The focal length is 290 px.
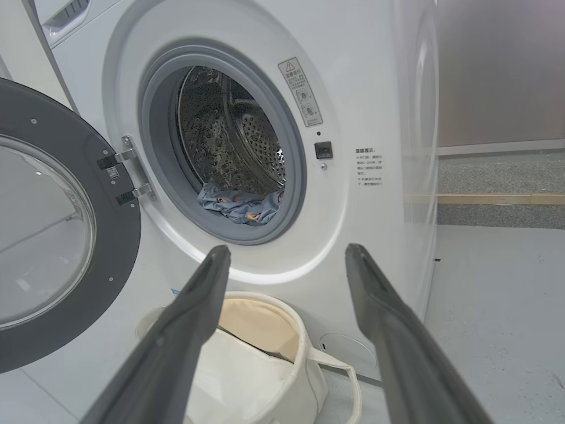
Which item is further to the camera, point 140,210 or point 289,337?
point 140,210

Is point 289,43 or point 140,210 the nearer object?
point 289,43

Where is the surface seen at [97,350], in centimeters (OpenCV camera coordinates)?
(-53.3, 39.9, 82.5)

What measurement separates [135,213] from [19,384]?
0.648 meters

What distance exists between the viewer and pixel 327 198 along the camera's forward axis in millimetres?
407

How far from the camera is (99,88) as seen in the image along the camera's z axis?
0.498 meters

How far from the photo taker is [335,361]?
1.388 feet

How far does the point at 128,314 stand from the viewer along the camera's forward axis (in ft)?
3.091

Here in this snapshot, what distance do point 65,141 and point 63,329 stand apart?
33.0 centimetres

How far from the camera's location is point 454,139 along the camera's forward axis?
108.6cm

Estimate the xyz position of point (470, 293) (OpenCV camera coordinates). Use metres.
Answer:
(0.464, 0.202, 0.698)

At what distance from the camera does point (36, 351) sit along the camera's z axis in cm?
48.0

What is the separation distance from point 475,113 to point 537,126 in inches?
8.02

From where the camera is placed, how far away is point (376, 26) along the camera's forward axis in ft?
0.877

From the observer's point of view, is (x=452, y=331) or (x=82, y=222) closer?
(x=82, y=222)

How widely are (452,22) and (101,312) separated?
128.1cm

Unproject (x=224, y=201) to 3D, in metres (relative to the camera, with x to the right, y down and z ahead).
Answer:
(-0.122, -0.023, 0.606)

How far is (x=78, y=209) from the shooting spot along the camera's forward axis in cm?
50.1

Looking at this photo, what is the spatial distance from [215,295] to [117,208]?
552 mm

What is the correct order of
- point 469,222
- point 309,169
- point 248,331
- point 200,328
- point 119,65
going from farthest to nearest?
point 469,222 > point 248,331 > point 119,65 > point 309,169 > point 200,328

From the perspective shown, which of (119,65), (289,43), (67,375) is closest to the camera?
(289,43)

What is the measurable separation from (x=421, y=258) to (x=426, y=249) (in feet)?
0.267

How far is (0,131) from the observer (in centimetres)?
40.0
